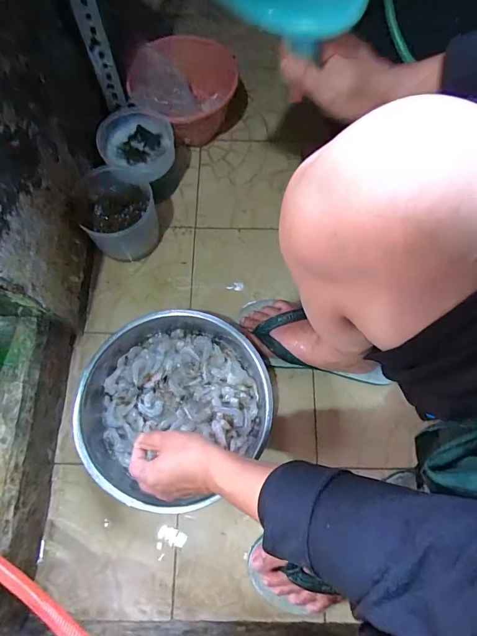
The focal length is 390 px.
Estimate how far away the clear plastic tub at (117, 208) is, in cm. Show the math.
Edge pixels: (115, 170), (115, 260)
Real size ≈ 14.9 cm
Size in the image = 260 - 170 = 90 px
Distance = focal length · real size / size in the image = 390 · 14.9 / 90 = 64.6 cm
